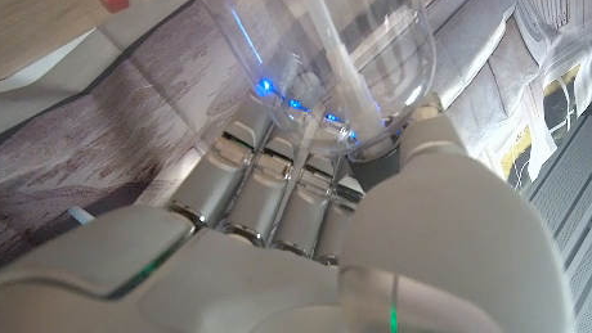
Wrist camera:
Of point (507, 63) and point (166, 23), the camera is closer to point (166, 23).
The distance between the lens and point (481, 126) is 23.7 in.
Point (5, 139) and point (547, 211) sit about 78.7 in from each other.
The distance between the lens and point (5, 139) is 13.6 in.
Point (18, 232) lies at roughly 13.4 in from the camera.
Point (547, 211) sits 55.0 in from the camera.
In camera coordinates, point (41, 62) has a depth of 15.9 in.
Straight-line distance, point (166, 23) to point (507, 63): 28.2 in.
